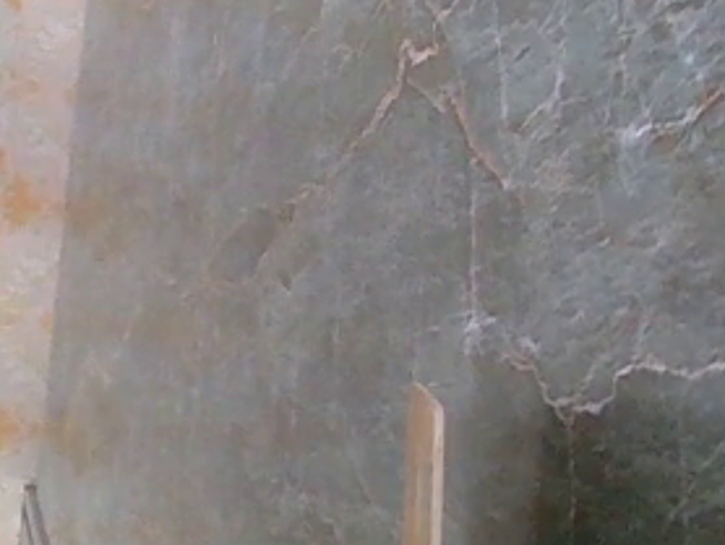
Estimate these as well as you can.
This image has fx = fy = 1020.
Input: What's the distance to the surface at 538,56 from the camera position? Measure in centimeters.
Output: In this image, the depth of the surface at 538,56 is roughly 13.3 centimeters.
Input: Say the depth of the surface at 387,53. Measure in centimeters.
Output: In this image, the depth of the surface at 387,53 is roughly 17.9 centimeters.
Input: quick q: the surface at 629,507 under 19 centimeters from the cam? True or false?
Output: True.
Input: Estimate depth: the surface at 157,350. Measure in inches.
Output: The estimated depth of the surface at 157,350 from the camera is 13.1 inches.
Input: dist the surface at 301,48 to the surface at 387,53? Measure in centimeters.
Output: The distance from the surface at 301,48 to the surface at 387,53 is 5.0 centimeters.
